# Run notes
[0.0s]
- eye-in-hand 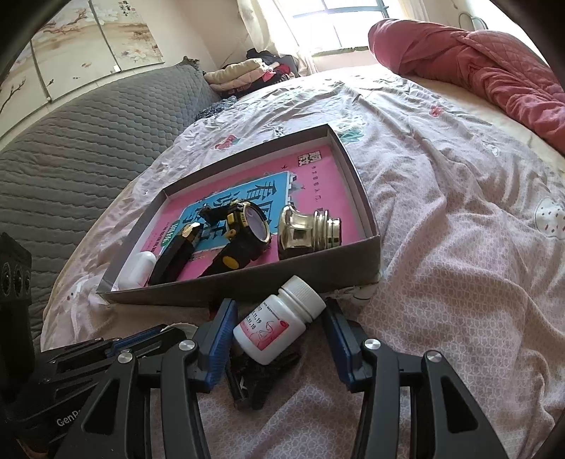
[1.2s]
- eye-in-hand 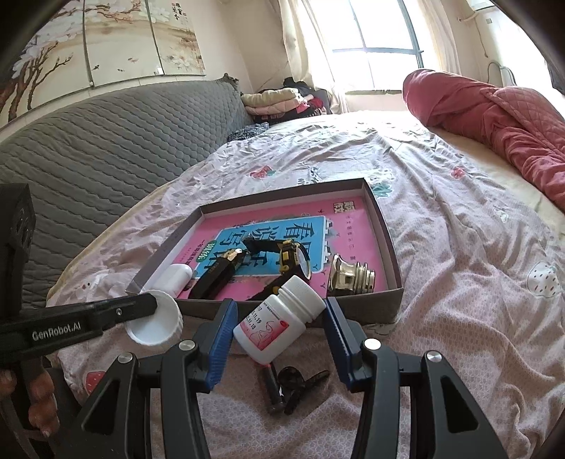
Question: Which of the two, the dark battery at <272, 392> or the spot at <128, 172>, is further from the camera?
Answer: spot at <128, 172>

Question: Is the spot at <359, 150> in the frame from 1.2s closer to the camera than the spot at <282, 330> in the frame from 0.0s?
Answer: No

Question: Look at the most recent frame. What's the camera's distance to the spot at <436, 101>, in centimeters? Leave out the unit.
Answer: 56.0

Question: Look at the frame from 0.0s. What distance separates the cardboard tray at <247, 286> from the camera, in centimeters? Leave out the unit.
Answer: 13.4

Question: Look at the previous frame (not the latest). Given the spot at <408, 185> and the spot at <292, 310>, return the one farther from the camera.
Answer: spot at <408, 185>

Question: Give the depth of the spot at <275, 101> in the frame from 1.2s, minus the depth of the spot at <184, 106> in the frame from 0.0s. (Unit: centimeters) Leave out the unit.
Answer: 48.6

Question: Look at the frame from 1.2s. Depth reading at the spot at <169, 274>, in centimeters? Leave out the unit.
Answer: 24.3

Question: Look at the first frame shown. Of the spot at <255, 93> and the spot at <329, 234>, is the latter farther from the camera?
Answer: No

